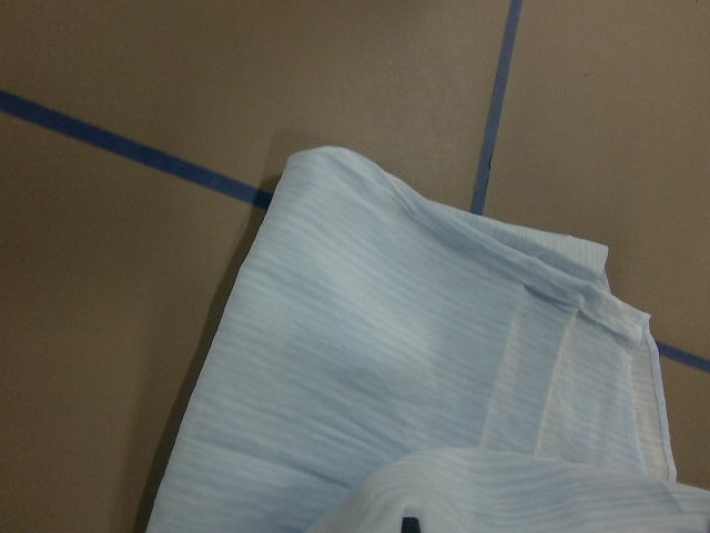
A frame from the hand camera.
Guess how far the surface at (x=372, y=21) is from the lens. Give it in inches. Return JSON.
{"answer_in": 12.9}

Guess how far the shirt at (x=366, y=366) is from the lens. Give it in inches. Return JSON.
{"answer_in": 11.0}

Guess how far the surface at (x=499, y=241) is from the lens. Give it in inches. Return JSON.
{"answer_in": 12.9}

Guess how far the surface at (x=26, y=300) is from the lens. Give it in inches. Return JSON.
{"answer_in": 9.4}

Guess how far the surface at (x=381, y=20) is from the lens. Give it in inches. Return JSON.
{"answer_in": 13.0}

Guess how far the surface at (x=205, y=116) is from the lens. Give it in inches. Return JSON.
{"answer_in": 11.0}

